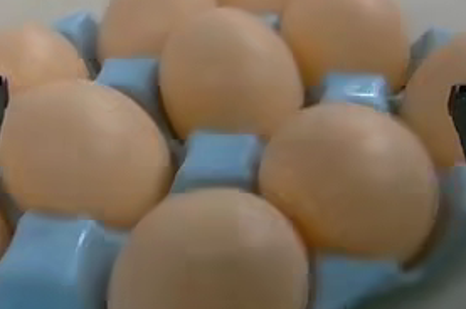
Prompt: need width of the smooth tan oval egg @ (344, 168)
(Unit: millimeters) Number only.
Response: 41

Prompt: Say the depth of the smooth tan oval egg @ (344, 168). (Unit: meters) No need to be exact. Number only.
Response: 0.15

